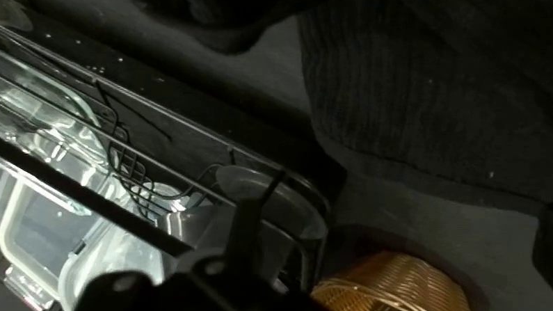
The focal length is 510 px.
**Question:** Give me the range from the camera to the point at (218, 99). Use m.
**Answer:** 0.367 m

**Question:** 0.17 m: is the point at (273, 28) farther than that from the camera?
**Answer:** Yep

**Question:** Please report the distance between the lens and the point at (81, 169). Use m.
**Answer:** 0.449 m

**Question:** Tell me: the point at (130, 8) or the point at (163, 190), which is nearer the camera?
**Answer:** The point at (130, 8)

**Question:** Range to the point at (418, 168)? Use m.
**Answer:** 0.267 m

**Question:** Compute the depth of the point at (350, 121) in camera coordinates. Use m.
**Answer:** 0.280 m

